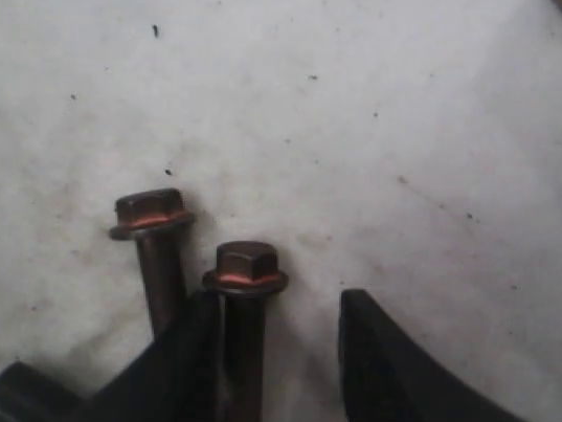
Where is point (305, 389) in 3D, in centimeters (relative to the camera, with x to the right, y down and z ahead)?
(0.6, 4.6, 13.6)

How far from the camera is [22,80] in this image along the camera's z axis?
13.6cm

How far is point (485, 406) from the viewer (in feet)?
0.247

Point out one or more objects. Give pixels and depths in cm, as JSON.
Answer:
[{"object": "sleeves", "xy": [7, 408], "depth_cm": 12.7}]

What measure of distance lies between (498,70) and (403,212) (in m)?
0.042

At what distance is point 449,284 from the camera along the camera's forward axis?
0.132 m

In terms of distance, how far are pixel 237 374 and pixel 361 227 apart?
0.047m

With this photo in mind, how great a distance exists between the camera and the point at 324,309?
135 mm

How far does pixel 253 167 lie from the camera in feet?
0.437

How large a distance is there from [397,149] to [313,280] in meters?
0.040

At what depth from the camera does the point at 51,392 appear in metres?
0.132

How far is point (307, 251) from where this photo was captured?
134 millimetres

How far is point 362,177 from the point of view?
0.131m

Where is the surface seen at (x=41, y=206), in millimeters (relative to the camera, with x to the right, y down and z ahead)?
(-64, -1, 138)

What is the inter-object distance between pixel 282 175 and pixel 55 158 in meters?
0.060
